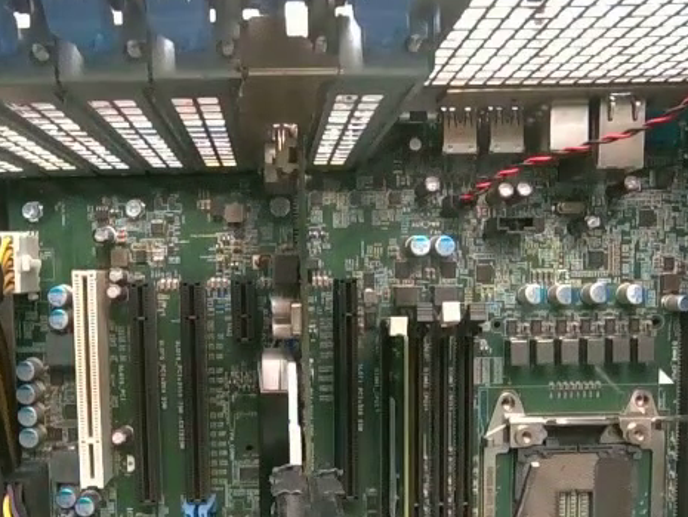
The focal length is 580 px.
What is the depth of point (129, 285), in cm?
23.4
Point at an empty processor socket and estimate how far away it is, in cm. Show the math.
Position in the image: (570, 507)
Endpoints: (519, 508), (635, 516)
Span in the image = √((635 - 519)² + (516 - 508)²) = 116 px
Actual span ≈ 4.9 cm
Depth = focal length · actual span / span in the image = 580 · 4.9 / 116 = 24.5 cm
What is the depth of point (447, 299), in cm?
23.2
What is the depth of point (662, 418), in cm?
23.4
